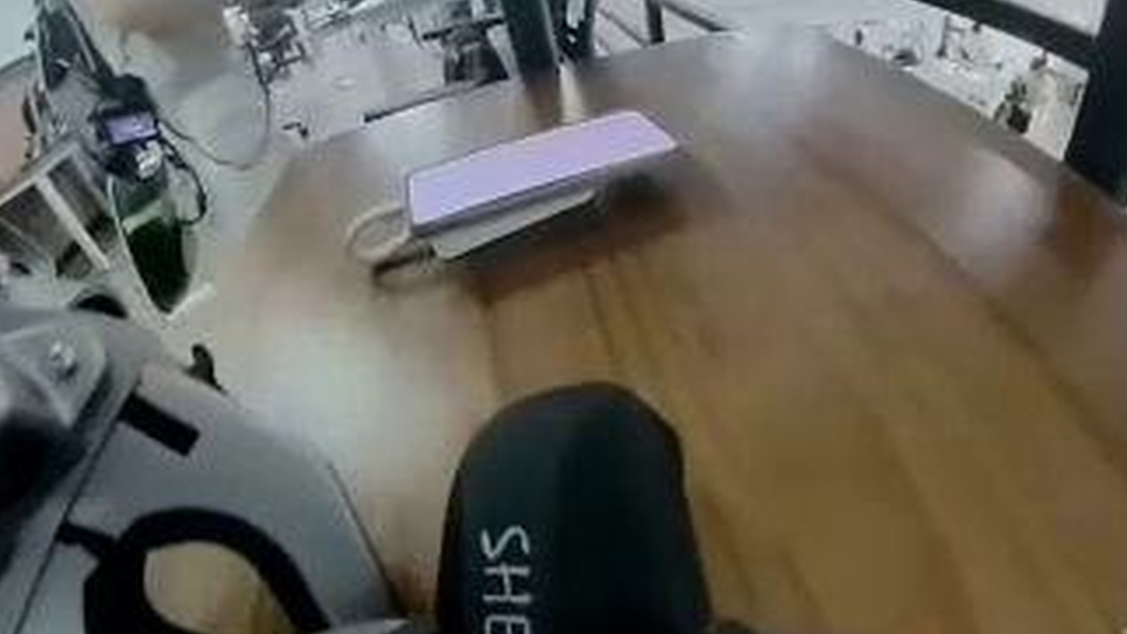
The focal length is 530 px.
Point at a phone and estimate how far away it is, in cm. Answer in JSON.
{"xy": [547, 162], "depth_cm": 29.6}
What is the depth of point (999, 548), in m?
0.132
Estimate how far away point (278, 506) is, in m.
0.109
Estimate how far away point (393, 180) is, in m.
0.404
